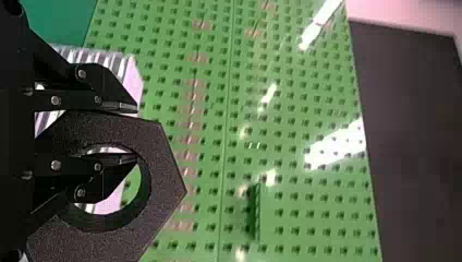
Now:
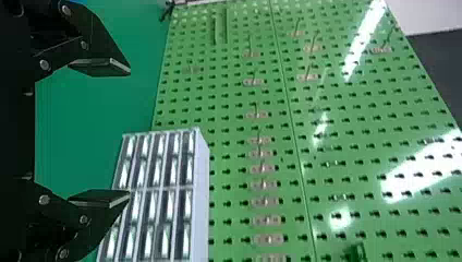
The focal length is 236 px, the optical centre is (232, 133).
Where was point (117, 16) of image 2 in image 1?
out of view
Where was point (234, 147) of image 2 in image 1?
[169, 86]
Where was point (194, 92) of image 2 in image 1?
[137, 20]
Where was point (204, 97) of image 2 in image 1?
[147, 29]
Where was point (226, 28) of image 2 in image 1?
out of view
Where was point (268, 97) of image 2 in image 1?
[213, 42]
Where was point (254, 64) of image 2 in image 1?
[206, 7]
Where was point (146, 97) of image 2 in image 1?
[79, 11]
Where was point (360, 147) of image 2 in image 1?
[282, 107]
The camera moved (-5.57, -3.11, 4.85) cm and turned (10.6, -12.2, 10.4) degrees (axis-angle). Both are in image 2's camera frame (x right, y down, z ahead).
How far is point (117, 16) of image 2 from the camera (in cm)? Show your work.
Same point in image 1: out of view, so can't triangulate
Depth ≈ 69.0 cm
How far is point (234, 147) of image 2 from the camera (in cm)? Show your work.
Same point in image 1: (169, 86)
Lens distortion: small
Corrected for the turn = (169, 86) rotated by (-10.6, 12.2, -10.4) degrees = (218, 138)
Shift in x = 218 - 234 = -16 px
Pixels from centre = 218 - 232 = -14 px
Depth = (focal length * move right - pixels from centre * move ahead) / shift = (236 * (-5.57) - (-14) * 4.85) / (-16) = (-1314.52 - (-67.9)) / (-16) = -1246.62 / (-16) = 77.9 cm
